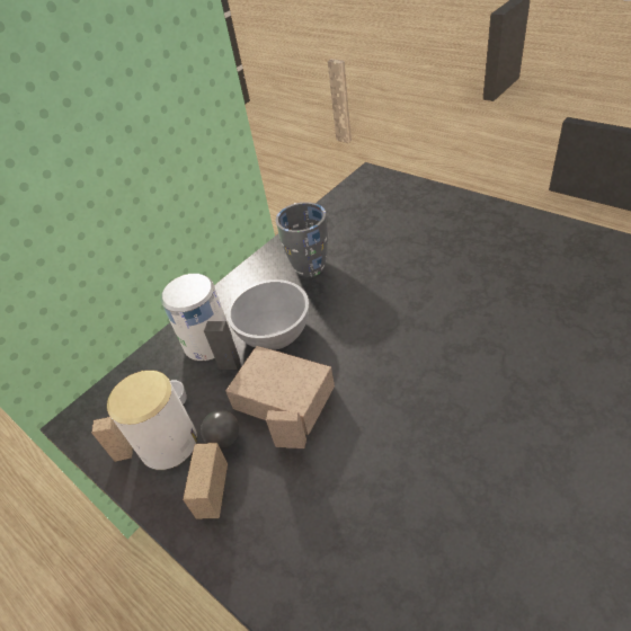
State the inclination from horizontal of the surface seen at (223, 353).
90 degrees

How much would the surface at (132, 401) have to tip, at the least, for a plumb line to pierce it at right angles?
0 degrees

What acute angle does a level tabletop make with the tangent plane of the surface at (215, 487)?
89 degrees

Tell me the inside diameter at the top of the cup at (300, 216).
2.8 inches

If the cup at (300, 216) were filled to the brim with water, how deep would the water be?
3.8 inches

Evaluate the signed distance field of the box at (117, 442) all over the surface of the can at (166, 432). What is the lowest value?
0.4 inches

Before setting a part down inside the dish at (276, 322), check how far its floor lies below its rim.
1.7 inches

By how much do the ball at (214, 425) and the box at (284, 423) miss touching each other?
1.8 inches

